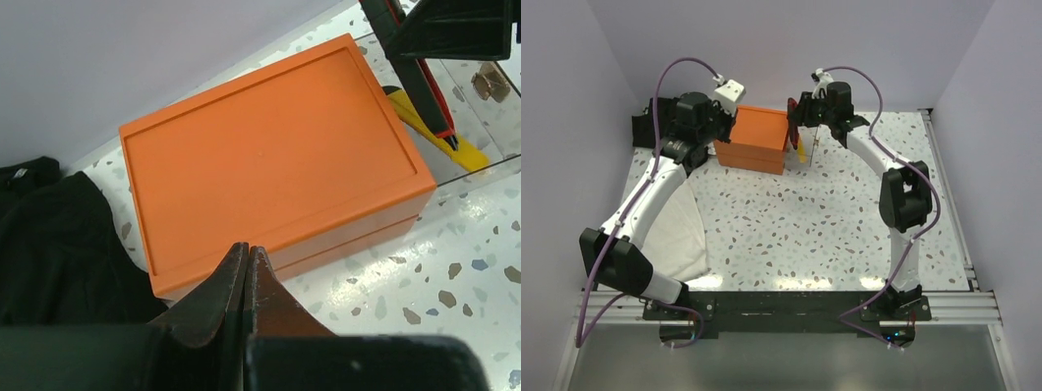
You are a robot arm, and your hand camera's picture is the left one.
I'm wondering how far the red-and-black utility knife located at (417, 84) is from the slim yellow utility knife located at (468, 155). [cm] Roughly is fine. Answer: 12
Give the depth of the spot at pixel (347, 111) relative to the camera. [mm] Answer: 317
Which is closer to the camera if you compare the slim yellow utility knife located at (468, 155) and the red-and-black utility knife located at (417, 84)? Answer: red-and-black utility knife
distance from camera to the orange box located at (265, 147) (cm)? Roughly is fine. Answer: 32
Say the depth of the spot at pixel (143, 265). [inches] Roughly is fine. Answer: 18
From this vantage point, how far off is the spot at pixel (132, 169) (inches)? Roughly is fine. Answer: 13
